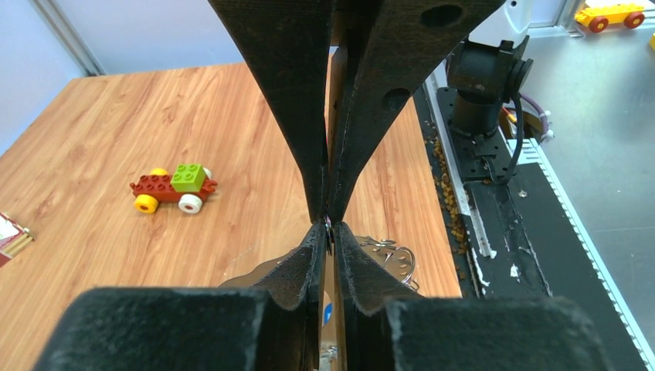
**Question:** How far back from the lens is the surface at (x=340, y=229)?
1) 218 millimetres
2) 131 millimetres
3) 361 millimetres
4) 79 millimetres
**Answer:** 2

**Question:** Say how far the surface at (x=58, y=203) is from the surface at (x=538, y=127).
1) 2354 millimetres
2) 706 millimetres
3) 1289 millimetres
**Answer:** 2

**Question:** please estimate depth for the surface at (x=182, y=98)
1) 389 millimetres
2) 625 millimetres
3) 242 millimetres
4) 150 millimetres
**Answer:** 2

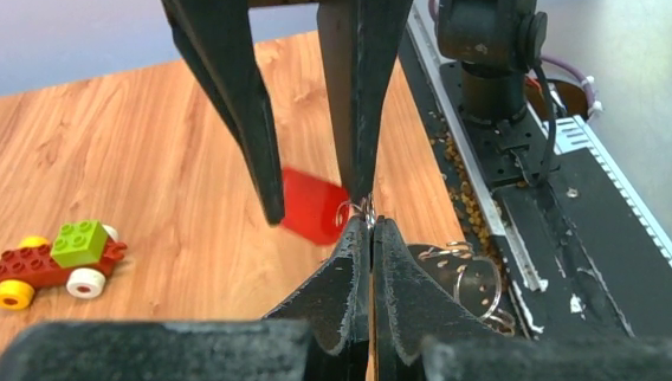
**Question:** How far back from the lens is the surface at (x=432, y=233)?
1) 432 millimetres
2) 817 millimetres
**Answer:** 1

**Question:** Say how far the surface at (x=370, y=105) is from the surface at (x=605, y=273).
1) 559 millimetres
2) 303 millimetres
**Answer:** 2

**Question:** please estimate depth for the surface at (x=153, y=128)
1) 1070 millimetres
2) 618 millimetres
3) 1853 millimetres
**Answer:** 2

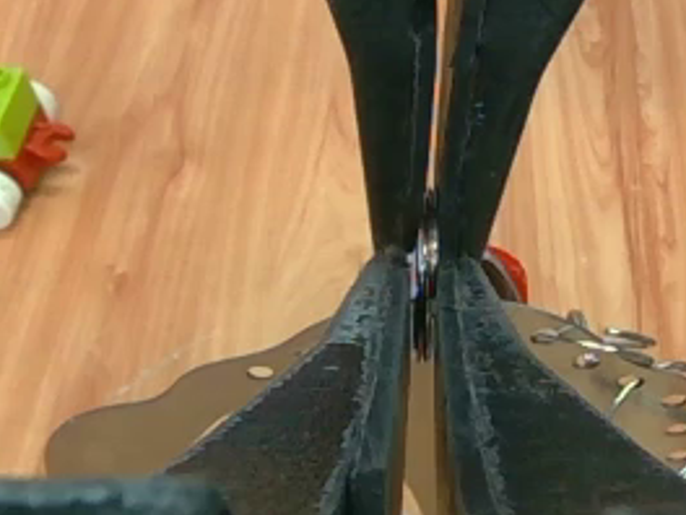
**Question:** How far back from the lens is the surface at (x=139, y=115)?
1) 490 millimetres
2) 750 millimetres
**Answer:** 1

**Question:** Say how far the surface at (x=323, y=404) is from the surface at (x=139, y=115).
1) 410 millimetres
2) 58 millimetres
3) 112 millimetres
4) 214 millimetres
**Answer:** 1

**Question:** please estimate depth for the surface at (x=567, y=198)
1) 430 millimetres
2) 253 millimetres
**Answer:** 1

